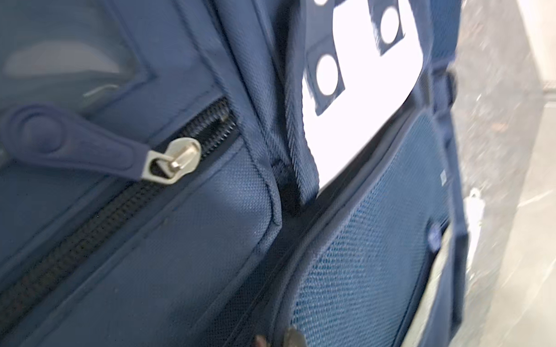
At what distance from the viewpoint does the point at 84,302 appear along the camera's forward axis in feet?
0.268

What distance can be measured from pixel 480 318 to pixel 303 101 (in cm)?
69.7

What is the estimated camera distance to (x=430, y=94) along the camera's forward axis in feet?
0.717

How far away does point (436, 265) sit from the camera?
0.203 m

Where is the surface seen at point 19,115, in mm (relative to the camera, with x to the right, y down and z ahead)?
(-55, -11, 65)

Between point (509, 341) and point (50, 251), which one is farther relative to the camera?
point (509, 341)

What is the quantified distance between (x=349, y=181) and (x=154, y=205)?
0.276 feet

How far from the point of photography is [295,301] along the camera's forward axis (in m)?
0.105

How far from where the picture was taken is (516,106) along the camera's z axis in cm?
53.1

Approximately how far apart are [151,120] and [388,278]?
133 mm

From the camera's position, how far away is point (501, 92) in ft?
1.546

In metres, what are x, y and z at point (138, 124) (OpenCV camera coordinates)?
(-0.037, -0.012, 0.082)

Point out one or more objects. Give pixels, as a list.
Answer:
- blue mesh panel [363, 297]

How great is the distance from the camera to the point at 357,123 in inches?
5.57

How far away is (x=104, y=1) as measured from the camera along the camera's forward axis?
7.6cm

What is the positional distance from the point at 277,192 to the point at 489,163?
0.504 m

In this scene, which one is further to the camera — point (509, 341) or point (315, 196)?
point (509, 341)

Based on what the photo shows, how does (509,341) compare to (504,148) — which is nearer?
(504,148)
